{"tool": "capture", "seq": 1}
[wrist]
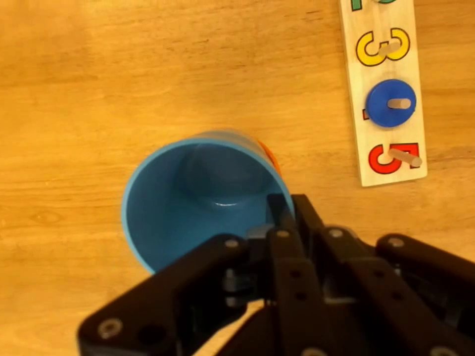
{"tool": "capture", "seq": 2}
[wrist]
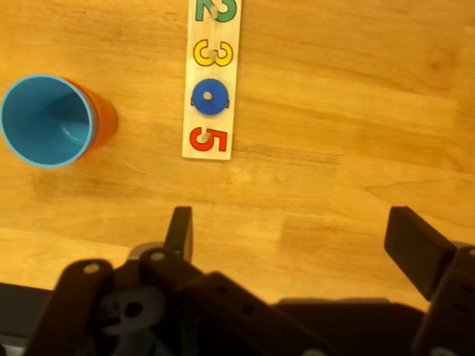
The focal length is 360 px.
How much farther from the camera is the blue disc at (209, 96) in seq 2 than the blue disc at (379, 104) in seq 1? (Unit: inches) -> 3.4 in
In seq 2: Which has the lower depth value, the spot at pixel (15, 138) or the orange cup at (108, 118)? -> The spot at pixel (15, 138)
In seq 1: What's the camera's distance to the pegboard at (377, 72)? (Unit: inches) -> Approx. 11.9 in
